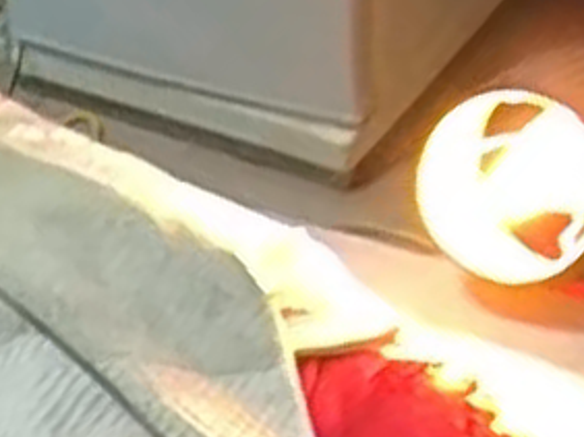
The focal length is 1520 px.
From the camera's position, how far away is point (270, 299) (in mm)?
745

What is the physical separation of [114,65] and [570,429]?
42.55 inches

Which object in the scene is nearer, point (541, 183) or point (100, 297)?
point (100, 297)

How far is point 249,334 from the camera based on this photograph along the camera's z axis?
2.387ft

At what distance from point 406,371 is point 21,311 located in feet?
0.611

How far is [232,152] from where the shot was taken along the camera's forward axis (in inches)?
73.02

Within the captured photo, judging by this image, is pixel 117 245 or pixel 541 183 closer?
pixel 117 245

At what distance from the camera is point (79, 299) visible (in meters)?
0.724

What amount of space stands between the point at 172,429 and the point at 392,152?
41.27 inches

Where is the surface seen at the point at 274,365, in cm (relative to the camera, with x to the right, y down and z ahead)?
(-0.9, 7.0, 72.1)

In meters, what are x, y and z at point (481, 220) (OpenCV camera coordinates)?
(0.125, 0.001, 1.018)

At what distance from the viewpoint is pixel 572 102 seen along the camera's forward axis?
2.648 feet

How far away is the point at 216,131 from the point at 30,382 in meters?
1.138

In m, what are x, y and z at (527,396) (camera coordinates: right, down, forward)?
(0.132, 0.101, 0.873)

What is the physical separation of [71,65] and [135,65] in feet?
0.317

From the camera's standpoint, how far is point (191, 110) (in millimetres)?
1836

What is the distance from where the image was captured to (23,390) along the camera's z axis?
71.8 centimetres

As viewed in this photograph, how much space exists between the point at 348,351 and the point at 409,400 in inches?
2.24

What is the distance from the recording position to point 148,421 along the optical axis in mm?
692

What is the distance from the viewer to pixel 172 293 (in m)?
0.737
